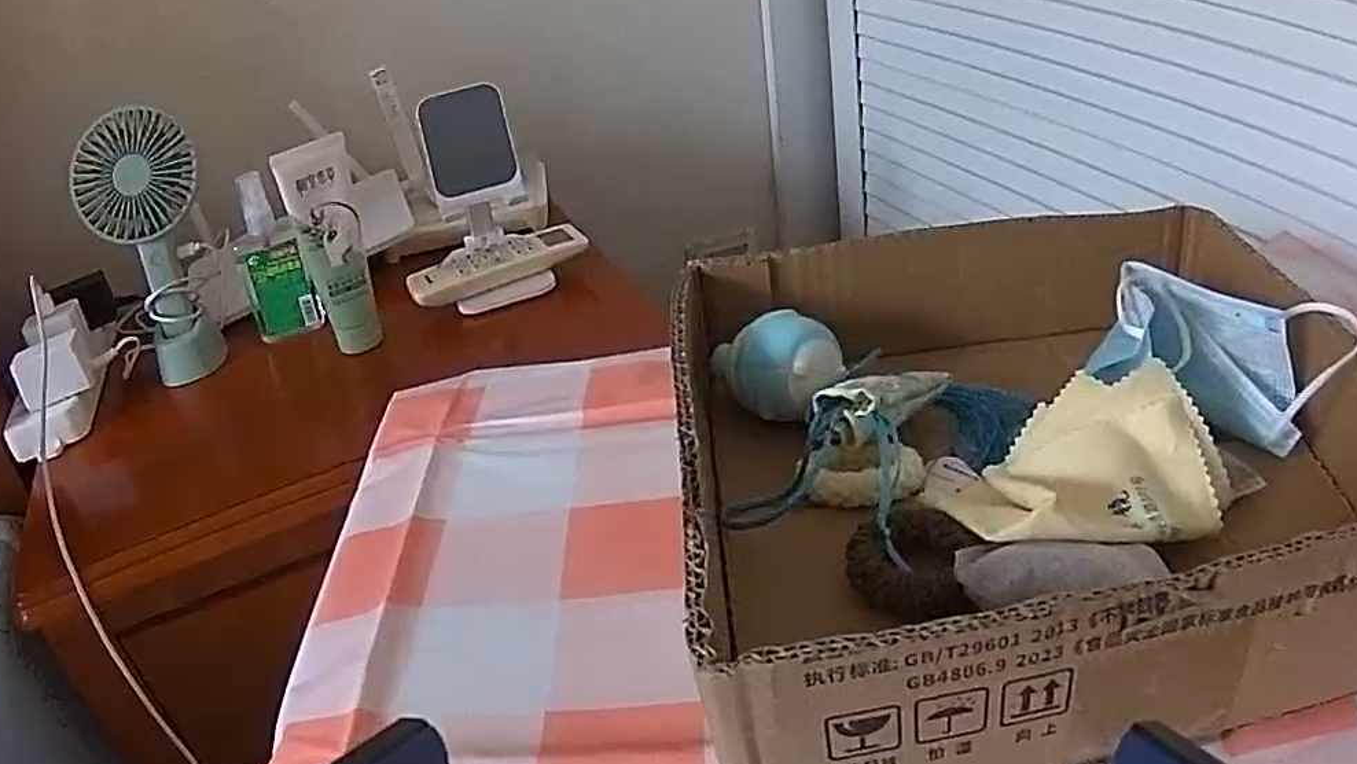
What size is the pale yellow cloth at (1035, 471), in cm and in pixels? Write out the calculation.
Physical size: about 11.0 cm
Endpoints: (926, 490), (1213, 442)
Size in the image = sqrt((1213 - 926)^2 + (490 - 442)^2) = 291 px
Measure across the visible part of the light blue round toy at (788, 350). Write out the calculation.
Physical size: about 4.6 cm
Endpoints: (743, 406), (814, 319)
Size in the image = sqrt((814 - 743)^2 + (406 - 319)^2) = 112 px
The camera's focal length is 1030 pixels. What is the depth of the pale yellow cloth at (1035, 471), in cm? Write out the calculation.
Distance = focal length * physical size / size in the image = 1030 * 11.0 / 291 = 38.9 cm
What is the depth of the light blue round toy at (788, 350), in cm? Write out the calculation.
Distance = focal length * physical size / size in the image = 1030 * 4.6 / 112 = 42.3 cm
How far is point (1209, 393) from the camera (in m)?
0.392
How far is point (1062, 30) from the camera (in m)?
0.714
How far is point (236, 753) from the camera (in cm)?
63.1
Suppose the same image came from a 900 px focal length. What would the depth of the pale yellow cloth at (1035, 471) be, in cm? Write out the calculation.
Distance = focal length * physical size / size in the image = 900 * 11.0 / 291 = 34.0 cm
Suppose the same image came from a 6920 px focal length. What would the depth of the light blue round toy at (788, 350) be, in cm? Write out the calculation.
Distance = focal length * physical size / size in the image = 6920 * 4.6 / 112 = 284.2 cm
